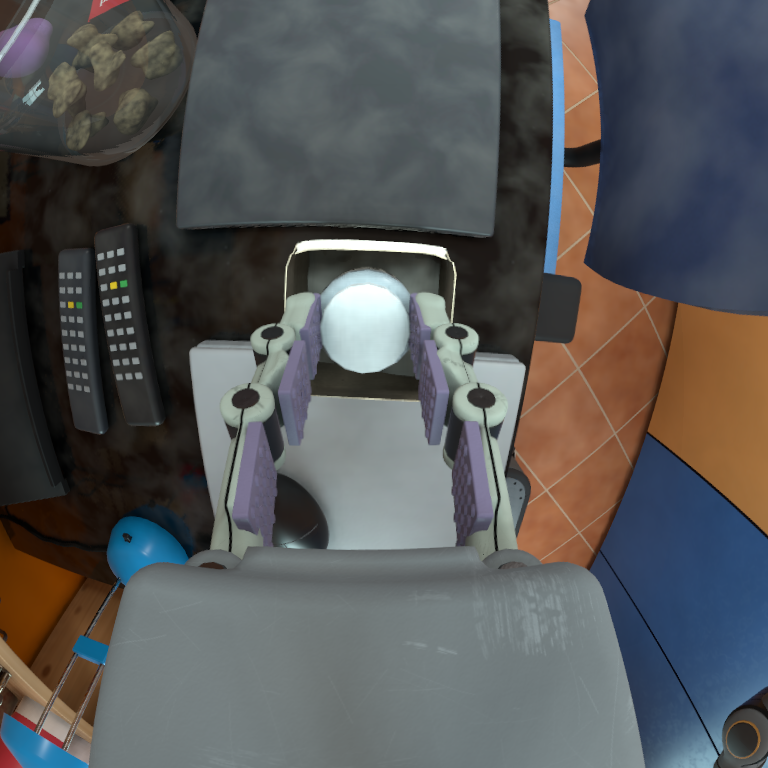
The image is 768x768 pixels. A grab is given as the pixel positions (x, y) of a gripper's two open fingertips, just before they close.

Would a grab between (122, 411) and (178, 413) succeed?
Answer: No

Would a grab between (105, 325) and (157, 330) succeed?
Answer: Yes

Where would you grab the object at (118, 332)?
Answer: [[106, 349], [163, 341]]

